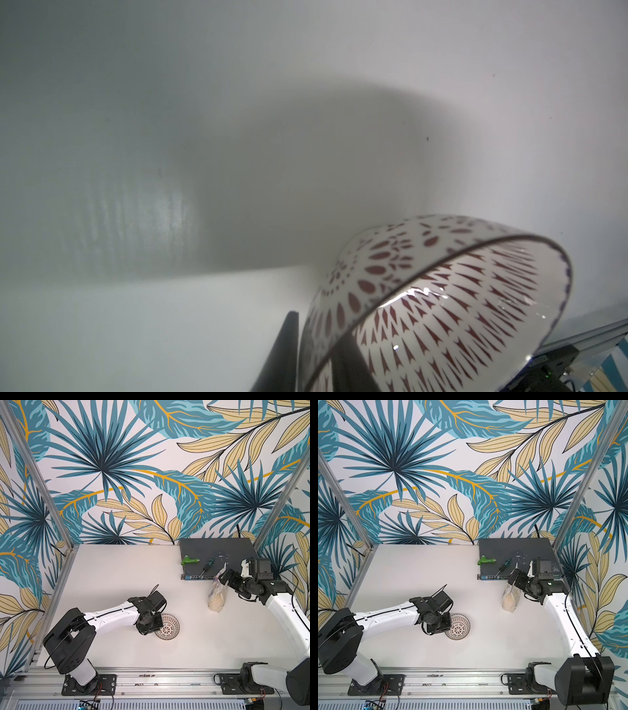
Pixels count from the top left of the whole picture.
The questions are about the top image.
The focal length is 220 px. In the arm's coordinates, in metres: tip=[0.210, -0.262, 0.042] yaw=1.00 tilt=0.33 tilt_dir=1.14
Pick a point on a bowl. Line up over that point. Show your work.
Bowl: at (442, 288)
Spot straight below the gripper: (297, 275)
Offset right in the image ~ 0.080 m
Offset up in the image ~ -0.013 m
Image right, in the arm's axes = (cos(yaw), sin(yaw)) = (cos(1.00), sin(1.00)) = (0.540, 0.841)
Image up, in the arm's axes = (-sin(yaw), cos(yaw)) = (-0.841, 0.540)
Move = offset right * image right + offset up * image up = 0.080 * (0.540, 0.841) + (-0.013) * (-0.841, 0.540) = (0.054, 0.060) m
New position = tip + move = (0.210, -0.262) + (0.054, 0.060) = (0.264, -0.202) m
Distance to move = sqrt(0.054**2 + 0.060**2) = 0.081 m
Already lined up (within 0.02 m)? 0.081 >= 0.02, so no
